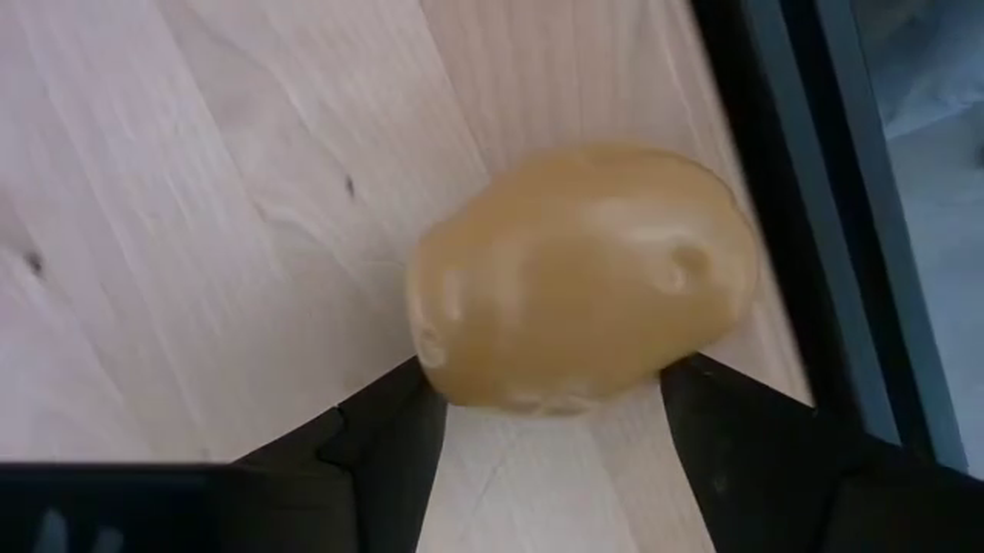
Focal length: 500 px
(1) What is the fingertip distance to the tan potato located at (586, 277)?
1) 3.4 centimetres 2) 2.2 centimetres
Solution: 1)
